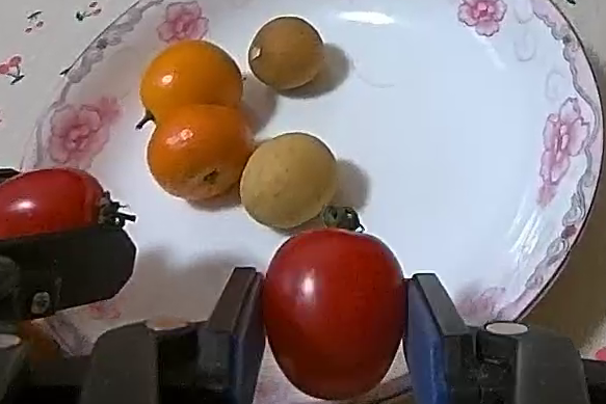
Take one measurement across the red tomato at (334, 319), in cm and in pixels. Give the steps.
Actual size ≈ 3.2 cm
Endpoints: (334, 229), (334, 400)
Apparent size = 400 − 229 = 171 px
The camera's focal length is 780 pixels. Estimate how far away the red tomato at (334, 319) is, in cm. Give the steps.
Distance = focal length × actual size / apparent size = 780 × 3.2 / 171 = 14.6 cm
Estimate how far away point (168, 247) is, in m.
0.247
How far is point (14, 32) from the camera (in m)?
0.351
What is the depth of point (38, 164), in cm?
24.9
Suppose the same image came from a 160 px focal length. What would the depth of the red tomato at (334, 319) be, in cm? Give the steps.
Distance = focal length × actual size / apparent size = 160 × 3.2 / 171 = 3.0 cm
